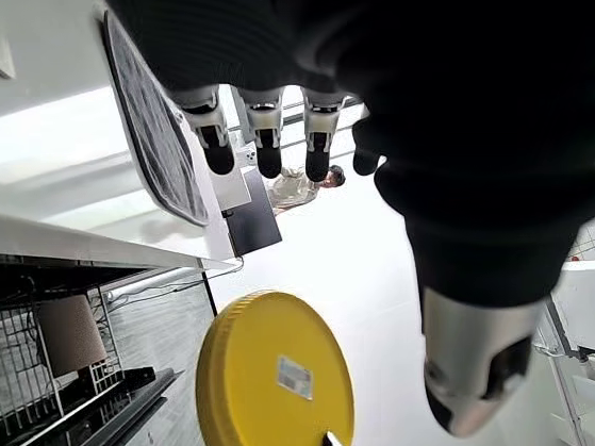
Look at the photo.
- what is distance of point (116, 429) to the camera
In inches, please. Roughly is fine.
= 16
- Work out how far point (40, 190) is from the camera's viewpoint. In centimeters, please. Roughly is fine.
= 17
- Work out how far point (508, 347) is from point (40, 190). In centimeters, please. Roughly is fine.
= 20
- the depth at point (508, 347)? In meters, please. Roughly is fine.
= 0.07
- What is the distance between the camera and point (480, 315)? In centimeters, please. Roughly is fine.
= 6
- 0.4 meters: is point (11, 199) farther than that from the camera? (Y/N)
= N
